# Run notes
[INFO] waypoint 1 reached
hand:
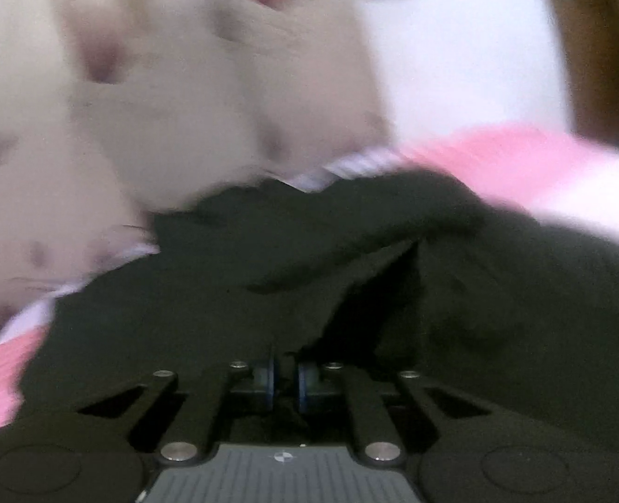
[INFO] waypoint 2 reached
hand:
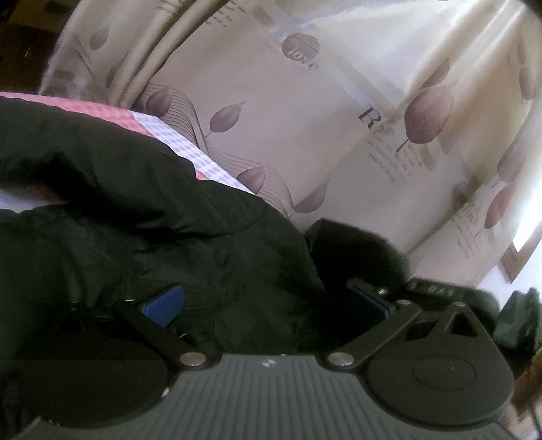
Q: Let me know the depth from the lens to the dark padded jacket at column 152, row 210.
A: 16.7cm
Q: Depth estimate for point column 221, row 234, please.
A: 23.9cm
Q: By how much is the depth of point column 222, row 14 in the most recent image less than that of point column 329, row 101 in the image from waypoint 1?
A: 16.1cm
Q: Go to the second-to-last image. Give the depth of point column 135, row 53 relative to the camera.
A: 39.2cm
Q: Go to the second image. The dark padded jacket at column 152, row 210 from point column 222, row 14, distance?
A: 46.1cm
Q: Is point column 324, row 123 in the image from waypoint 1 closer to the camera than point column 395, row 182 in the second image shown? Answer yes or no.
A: no
